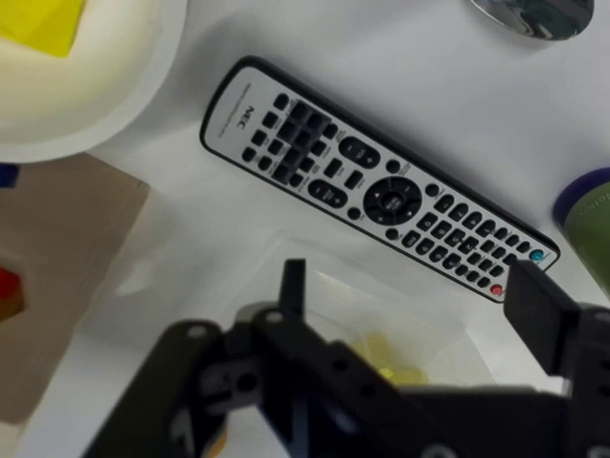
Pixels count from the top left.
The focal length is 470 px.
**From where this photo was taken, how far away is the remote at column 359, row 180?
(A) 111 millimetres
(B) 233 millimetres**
B

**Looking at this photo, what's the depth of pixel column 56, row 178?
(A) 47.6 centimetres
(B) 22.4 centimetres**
B

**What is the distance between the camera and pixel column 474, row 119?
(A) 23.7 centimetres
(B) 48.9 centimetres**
A

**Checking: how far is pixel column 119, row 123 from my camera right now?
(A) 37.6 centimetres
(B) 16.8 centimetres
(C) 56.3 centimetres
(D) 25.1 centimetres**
B

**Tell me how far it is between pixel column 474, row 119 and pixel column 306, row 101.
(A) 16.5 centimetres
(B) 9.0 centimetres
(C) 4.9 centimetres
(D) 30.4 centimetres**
B

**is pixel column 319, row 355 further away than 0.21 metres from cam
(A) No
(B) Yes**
A

